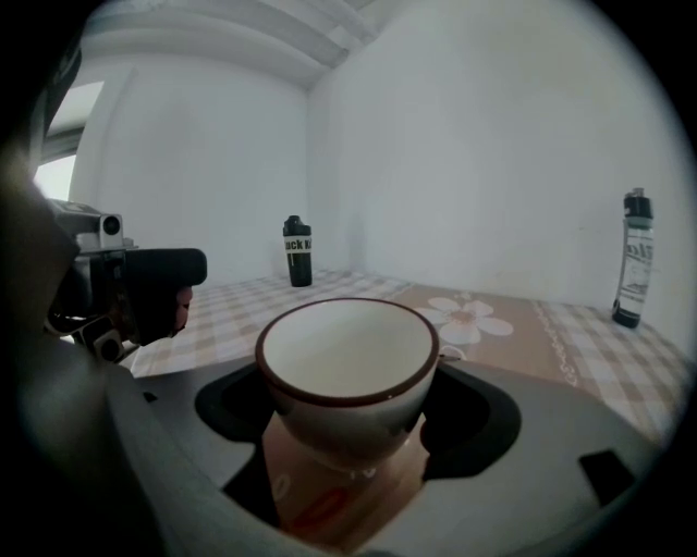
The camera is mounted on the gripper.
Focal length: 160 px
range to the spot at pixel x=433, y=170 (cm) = 38.6
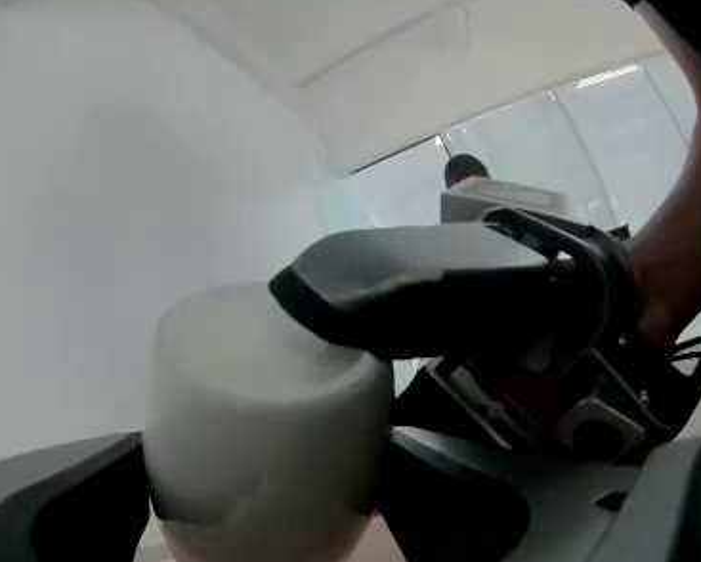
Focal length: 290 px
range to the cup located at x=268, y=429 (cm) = 6.1
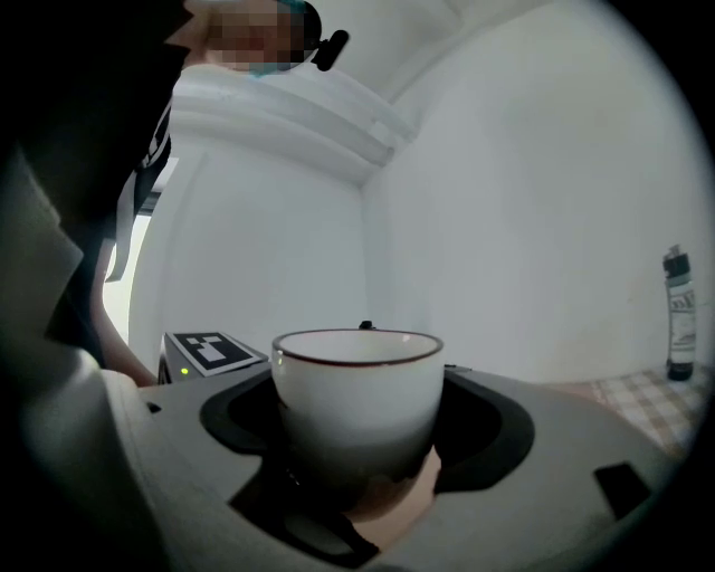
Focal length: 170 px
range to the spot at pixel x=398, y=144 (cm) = 79.5
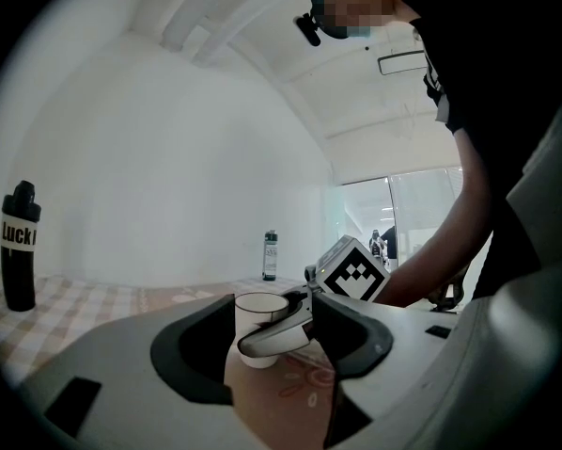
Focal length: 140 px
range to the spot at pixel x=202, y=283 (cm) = 51.8
